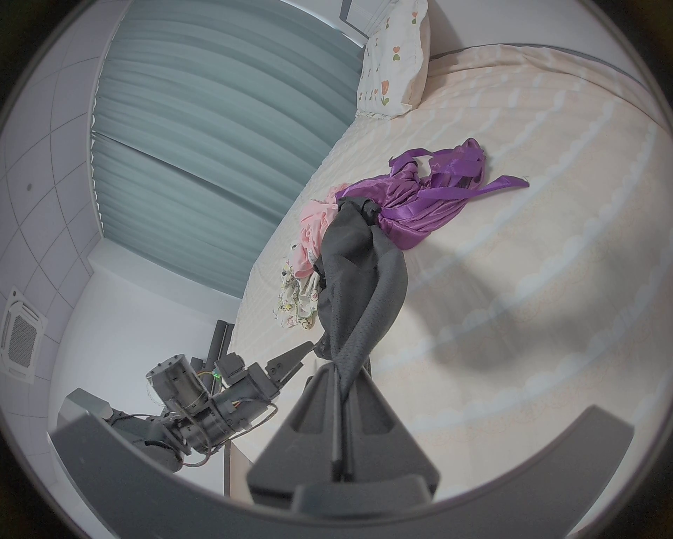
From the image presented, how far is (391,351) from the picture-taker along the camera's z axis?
0.691 ft

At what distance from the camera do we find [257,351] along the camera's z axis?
2.121 feet

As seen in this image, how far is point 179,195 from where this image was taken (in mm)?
1421

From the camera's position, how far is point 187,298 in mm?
2230

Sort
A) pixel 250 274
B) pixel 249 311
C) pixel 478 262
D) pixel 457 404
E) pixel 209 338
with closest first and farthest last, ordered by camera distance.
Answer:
pixel 457 404 < pixel 478 262 < pixel 249 311 < pixel 250 274 < pixel 209 338

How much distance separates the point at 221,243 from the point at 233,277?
63.8 cm

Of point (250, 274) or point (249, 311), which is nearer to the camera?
point (249, 311)

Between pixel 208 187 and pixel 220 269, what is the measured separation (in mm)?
1246

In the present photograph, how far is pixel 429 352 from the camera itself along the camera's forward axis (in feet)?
0.564

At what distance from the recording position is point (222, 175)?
4.454 ft

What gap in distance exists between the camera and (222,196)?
59.49 inches

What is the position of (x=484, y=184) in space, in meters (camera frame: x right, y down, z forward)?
(0.184, -0.106, 0.172)

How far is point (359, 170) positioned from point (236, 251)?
2.048 meters

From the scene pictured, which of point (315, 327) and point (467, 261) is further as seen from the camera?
point (315, 327)

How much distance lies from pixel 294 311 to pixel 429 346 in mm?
320

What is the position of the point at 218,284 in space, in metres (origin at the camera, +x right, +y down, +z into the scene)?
(-1.841, 0.226, 2.538)

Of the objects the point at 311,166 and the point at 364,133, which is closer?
the point at 364,133

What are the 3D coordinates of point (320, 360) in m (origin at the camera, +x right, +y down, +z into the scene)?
(-0.028, 0.167, 0.315)

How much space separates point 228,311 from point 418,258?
120.23 inches

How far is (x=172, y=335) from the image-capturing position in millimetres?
2060

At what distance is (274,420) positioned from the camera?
0.356 m

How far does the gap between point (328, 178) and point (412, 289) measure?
71.3cm

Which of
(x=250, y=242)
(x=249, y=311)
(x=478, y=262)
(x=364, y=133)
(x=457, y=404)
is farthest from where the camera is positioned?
(x=250, y=242)
